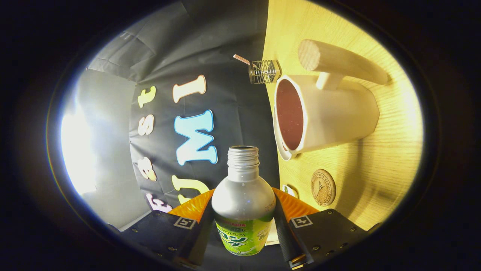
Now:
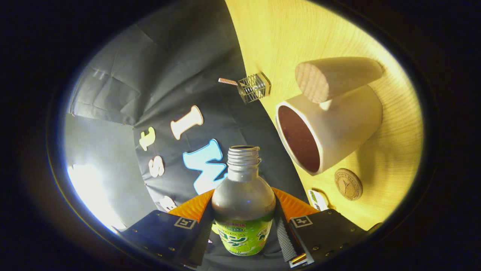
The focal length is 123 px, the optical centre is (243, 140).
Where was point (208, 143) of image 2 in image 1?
[204, 112]
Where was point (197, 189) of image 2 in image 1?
[178, 156]
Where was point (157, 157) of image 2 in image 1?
[150, 116]
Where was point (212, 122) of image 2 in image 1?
[214, 94]
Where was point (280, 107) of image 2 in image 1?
[281, 81]
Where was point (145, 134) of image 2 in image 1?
[146, 92]
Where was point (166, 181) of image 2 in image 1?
[150, 142]
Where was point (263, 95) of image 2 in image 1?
[270, 80]
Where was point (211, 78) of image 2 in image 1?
[227, 54]
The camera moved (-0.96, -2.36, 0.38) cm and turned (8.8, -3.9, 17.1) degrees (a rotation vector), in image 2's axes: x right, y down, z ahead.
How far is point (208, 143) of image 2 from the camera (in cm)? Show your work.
Match in image 1: (204, 112)
Lens distortion: too large to triangulate
Depth by eye ≈ 75.4 cm
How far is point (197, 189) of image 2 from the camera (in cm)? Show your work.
Match in image 1: (178, 156)
Lens distortion: too large to triangulate
Depth by eye ≈ 72.6 cm
